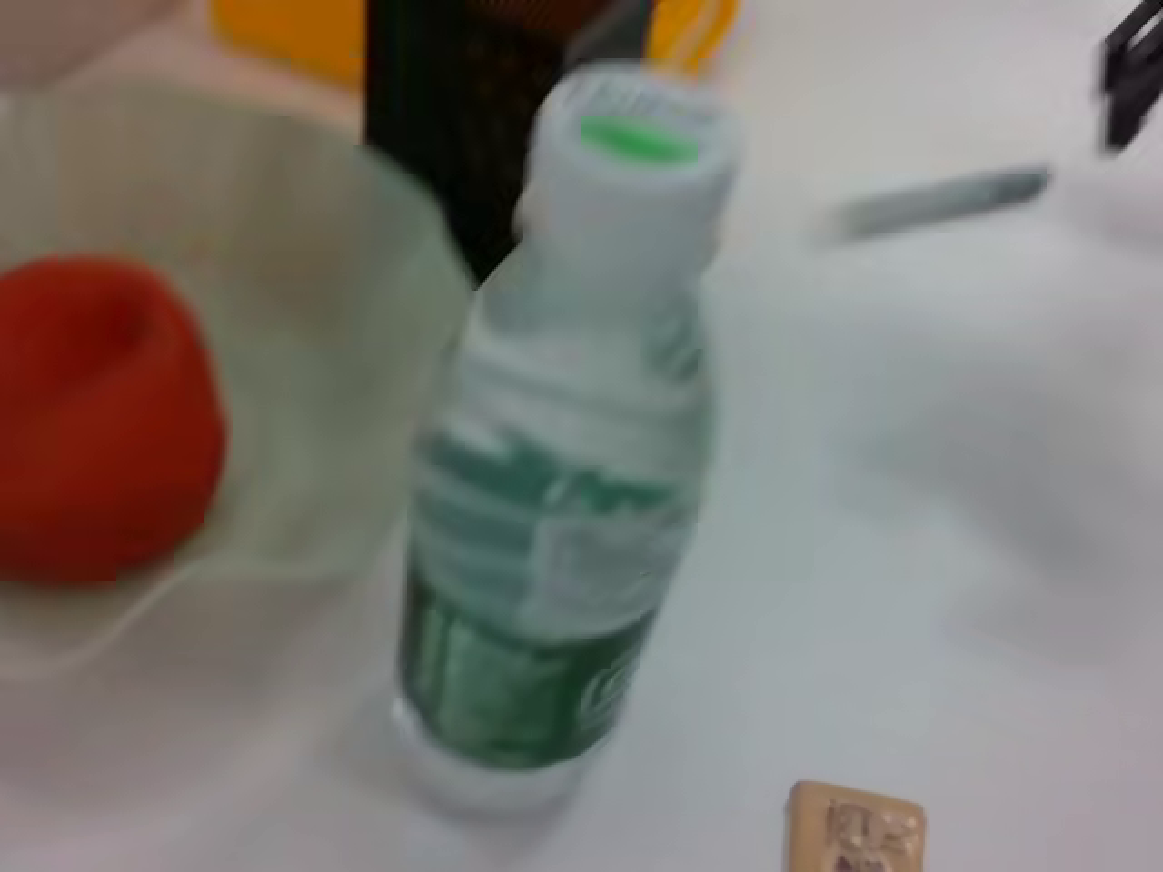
Depth comparison between the bottle seen at (566, 456) and the plate seen at (347, 273): which is farther?
a) the bottle
b) the plate
Answer: b)
Judging from the image, how far is the bottle seen at (566, 456) from the eraser seen at (854, 834)?
a) 29.4 centimetres
b) 15.0 centimetres
Answer: b)
gripper aperture needed for the bottle seen at (566, 456)?
a) 5.1 centimetres
b) 9.8 centimetres
Answer: a)
